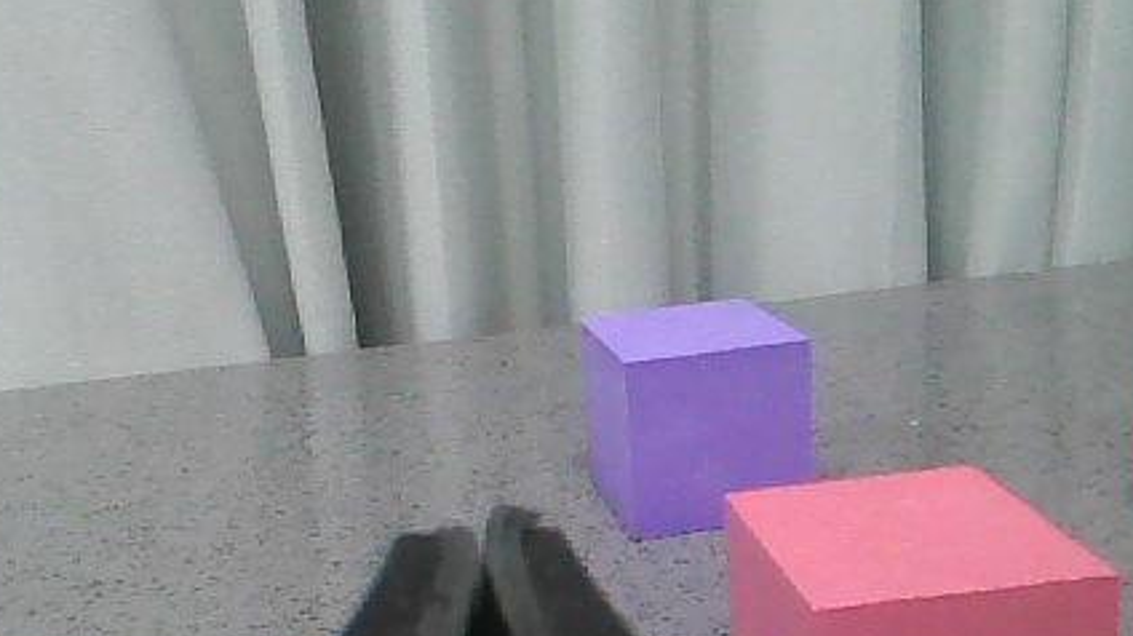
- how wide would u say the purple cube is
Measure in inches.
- Roughly 2.9 inches.
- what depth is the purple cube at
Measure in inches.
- Roughly 16.1 inches.
